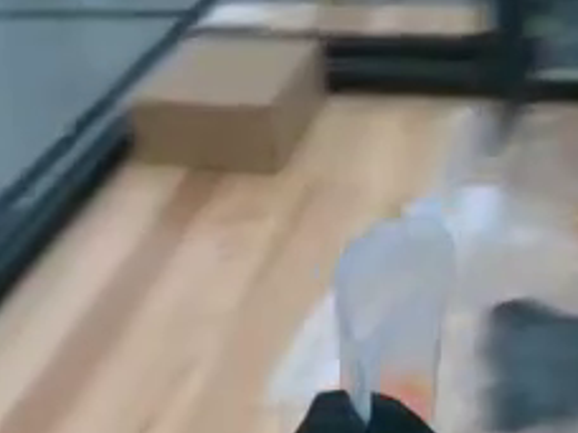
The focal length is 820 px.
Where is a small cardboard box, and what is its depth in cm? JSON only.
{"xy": [224, 102], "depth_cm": 54.0}
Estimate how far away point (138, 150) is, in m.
0.587
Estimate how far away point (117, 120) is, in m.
0.600
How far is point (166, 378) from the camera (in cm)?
41.7
